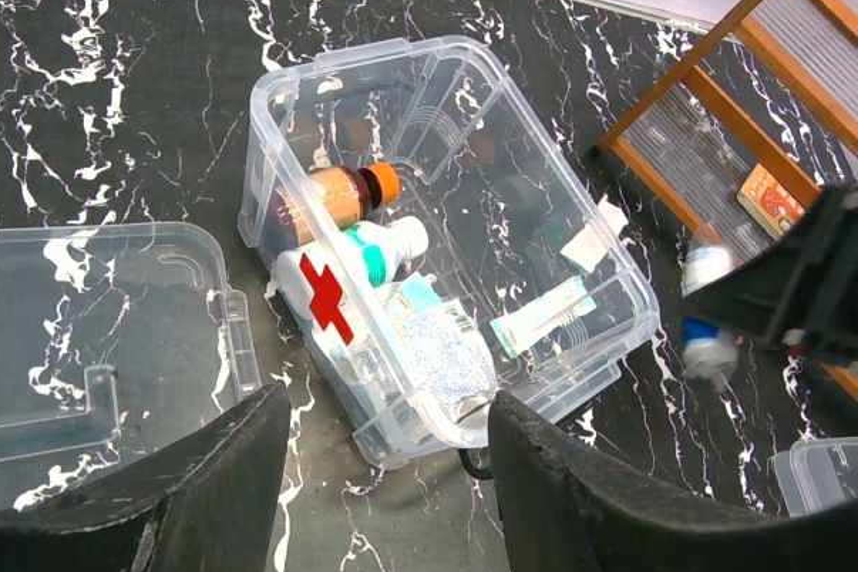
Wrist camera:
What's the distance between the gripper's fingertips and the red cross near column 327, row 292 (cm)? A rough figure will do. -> 17 centimeters away.
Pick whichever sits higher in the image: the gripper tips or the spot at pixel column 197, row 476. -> In the image, the gripper tips appear higher than the spot at pixel column 197, row 476.
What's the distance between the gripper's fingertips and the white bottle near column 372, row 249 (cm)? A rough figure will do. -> 22 centimeters away.
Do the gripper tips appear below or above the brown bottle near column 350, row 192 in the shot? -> The gripper tips appear below the brown bottle near column 350, row 192 in the shot.
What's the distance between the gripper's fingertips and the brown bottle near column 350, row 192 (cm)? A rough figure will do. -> 25 centimeters away.
